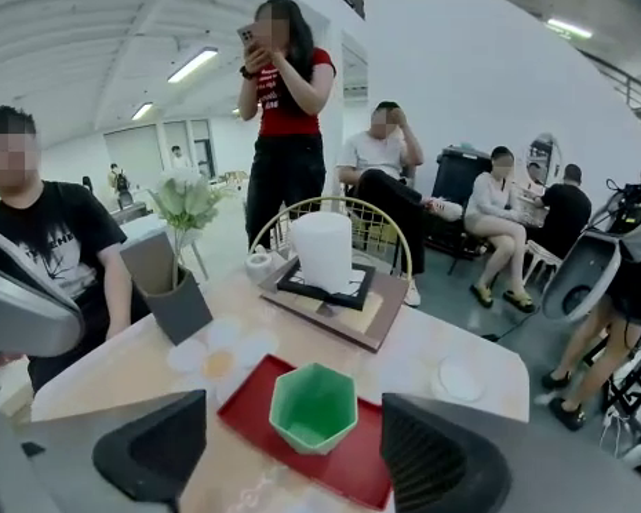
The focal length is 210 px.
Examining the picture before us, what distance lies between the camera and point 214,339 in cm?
28.2

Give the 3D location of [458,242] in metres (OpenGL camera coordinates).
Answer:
(1.337, 0.168, -1.887)

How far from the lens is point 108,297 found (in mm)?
417

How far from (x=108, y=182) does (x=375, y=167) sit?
4021mm

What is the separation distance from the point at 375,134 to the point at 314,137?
81.9cm

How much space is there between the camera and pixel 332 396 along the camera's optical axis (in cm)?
16.1

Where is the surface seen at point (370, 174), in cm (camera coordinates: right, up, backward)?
(29.8, 48.8, -121.9)

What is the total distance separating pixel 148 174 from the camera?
152.67 inches

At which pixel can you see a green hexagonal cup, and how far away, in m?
(313,407), 0.172 m

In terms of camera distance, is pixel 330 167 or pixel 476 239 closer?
pixel 476 239

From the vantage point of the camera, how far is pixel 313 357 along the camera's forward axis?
0.875 ft

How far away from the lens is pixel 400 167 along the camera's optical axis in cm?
156.5

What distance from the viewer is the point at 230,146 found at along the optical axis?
4.987 m

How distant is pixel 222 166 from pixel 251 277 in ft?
19.061

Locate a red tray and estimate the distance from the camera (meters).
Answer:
(365,465), 0.144 meters

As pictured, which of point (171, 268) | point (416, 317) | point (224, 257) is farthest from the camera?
point (224, 257)

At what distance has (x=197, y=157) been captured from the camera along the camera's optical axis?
15.463 ft

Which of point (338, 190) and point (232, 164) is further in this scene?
point (232, 164)

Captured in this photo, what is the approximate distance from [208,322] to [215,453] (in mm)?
213
